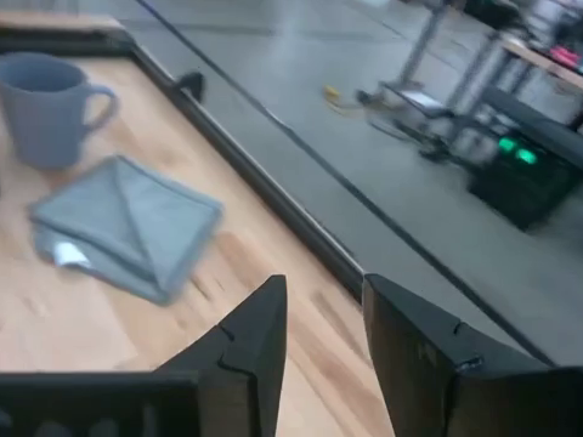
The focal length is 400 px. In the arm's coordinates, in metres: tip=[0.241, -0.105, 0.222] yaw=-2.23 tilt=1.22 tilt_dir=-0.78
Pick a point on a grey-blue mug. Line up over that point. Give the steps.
Grey-blue mug: pixel (55, 120)
Where the gripper would land: below the picture
Gap right in the picture ≈ -0.204 m
Gap up in the picture ≈ 0.300 m
Picture right, in the arm's axes = (cos(yaw), sin(yaw)) = (cos(-2.23), sin(-2.23)) = (-0.612, -0.790)
Picture up, in the arm's axes = (-sin(yaw), cos(yaw)) = (0.790, -0.612)
Move = gap right × picture right + gap up × picture up = -0.204 × (-0.612, -0.790) + 0.300 × (0.790, -0.612) = (0.362, -0.022) m
Goal = tip + move = (0.241, -0.105) + (0.362, -0.022) = (0.603, -0.127) m
Distance to move = √(0.362² + (-0.022)²) = 0.363 m
Lined up before moving (within 0.02 m)? 0.363 ≥ 0.02, so no
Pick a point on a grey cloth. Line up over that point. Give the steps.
Grey cloth: pixel (132, 220)
Where the gripper would land: below the picture
Gap right in the picture ≈ -0.101 m
Gap up in the picture ≈ 0.232 m
Picture right, in the arm's axes = (cos(yaw), sin(yaw)) = (cos(-2.23), sin(-2.23)) = (-0.612, -0.790)
Picture up, in the arm's axes = (-sin(yaw), cos(yaw)) = (0.790, -0.612)
Move = gap right × picture right + gap up × picture up = -0.101 × (-0.612, -0.790) + 0.232 × (0.790, -0.612) = (0.245, -0.062) m
Goal = tip + move = (0.241, -0.105) + (0.245, -0.062) = (0.486, -0.167) m
Distance to move = √(0.245² + (-0.062)²) = 0.253 m
Lined up before moving (within 0.02 m)? 0.253 ≥ 0.02, so no
